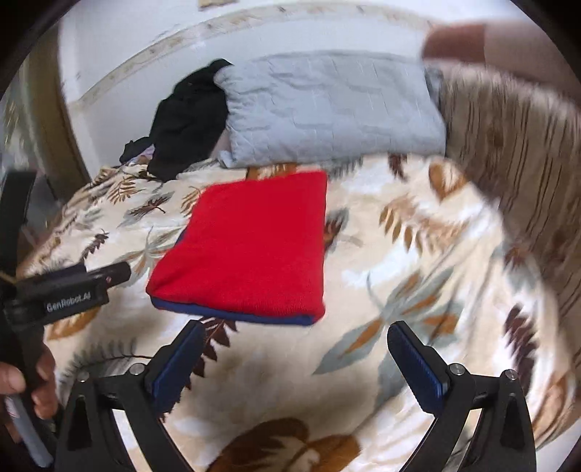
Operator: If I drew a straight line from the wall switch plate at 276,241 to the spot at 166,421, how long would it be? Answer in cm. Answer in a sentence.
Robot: I don't see a wall switch plate.
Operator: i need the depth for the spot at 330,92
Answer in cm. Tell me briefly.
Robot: 41.6 centimetres from the camera.
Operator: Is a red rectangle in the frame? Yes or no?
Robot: yes
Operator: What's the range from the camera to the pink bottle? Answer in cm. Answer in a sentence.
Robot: I can't answer that: there isn't a pink bottle in the photo.
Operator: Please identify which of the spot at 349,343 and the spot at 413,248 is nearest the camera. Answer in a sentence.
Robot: The spot at 349,343 is closer.
